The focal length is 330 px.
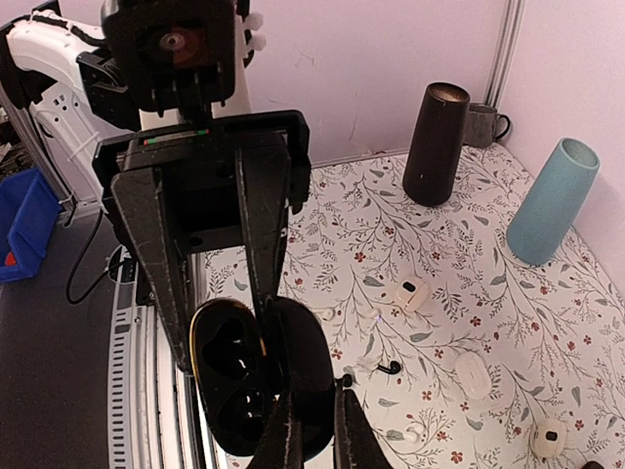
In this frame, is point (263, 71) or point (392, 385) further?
point (263, 71)

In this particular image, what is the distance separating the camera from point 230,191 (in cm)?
14.9

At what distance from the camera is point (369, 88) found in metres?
0.638

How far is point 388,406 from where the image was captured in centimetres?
37.4

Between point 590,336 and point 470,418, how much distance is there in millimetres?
263

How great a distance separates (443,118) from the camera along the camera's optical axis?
1.493ft

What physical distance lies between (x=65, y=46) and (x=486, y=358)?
615 millimetres

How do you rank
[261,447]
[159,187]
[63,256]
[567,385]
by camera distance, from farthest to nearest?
[63,256]
[567,385]
[159,187]
[261,447]

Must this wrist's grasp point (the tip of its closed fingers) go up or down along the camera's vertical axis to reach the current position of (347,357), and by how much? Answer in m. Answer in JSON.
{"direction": "down", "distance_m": 0.113}

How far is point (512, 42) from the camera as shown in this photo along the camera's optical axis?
0.564 meters

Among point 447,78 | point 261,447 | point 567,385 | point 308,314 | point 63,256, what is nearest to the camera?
point 261,447

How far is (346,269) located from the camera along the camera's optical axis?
1.684 feet

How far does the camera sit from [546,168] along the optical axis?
15.69 inches

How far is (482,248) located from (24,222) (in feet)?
2.829

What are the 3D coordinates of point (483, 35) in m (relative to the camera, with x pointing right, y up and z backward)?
(0.372, 0.430, -0.576)

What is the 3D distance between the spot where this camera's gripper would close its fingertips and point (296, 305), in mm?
32

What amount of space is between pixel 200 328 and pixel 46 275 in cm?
66.3

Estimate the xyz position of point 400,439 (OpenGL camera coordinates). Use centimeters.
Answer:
(10.7, -25.3, -34.5)

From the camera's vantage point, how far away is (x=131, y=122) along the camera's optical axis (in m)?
0.207

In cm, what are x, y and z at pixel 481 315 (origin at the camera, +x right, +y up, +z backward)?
(25.1, -12.3, -44.4)

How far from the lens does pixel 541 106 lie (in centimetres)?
55.4

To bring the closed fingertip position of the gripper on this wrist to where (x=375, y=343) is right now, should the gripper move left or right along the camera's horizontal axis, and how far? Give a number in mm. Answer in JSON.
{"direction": "right", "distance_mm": 83}

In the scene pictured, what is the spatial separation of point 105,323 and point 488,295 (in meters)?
0.611

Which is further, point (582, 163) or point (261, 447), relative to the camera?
point (582, 163)

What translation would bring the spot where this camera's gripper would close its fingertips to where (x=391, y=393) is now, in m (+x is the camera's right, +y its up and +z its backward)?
(0.097, -0.153, -0.292)

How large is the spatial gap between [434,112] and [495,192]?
26.3cm

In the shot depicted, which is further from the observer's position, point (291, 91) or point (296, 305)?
point (291, 91)
